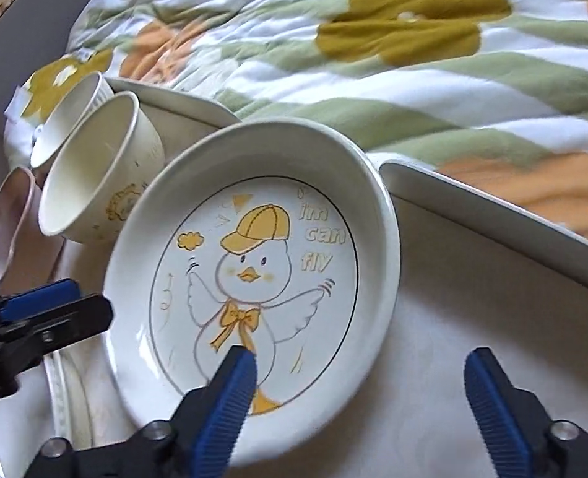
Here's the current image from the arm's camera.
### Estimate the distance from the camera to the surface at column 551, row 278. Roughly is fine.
Roughly 5 inches

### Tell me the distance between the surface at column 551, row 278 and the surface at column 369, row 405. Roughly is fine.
Roughly 4 inches

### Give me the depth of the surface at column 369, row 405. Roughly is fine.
Roughly 6 inches

